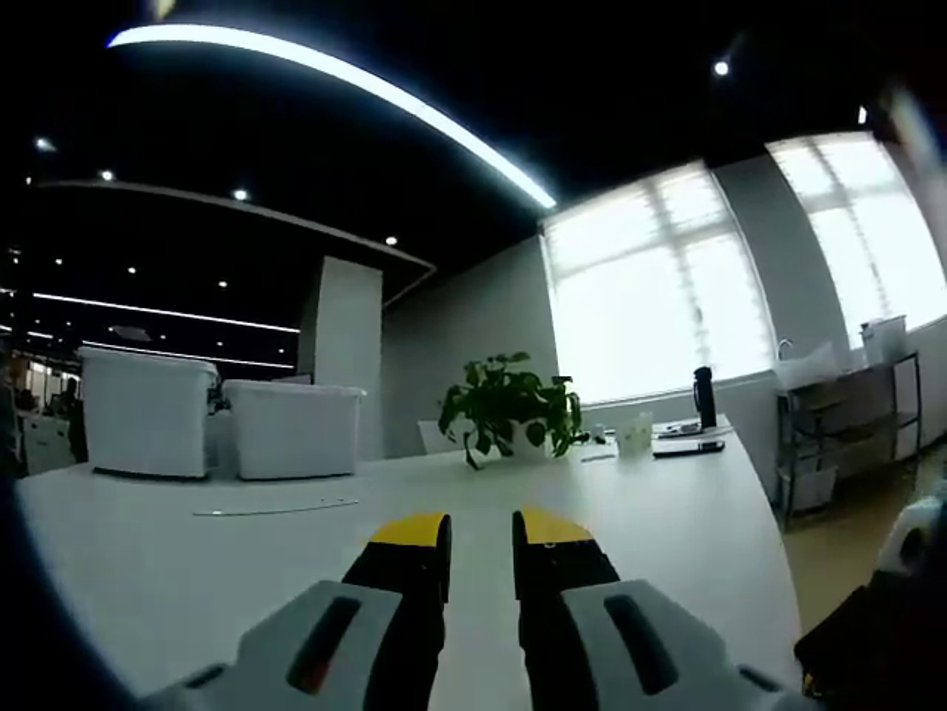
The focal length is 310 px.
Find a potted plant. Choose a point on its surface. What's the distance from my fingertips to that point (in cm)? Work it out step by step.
Where the fingertips would meet: pixel (477, 483), depth: about 12.4 cm
Potted plant: pixel (505, 400), depth: about 85.8 cm
Forward = object depth - fingertip depth = 85.8 - 12.4 = 73.4 cm
Right of the fingertips: about 6.4 cm
Down from the fingertips: about 5.4 cm
Straight-line distance = sqrt(forward^2 + right^2 + down^2) = sqrt(73.4^2 + 6.4^2 + 5.4^2) = 73.9 cm
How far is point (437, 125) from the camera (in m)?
1.495
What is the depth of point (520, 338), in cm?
281.6
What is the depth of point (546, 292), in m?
2.676
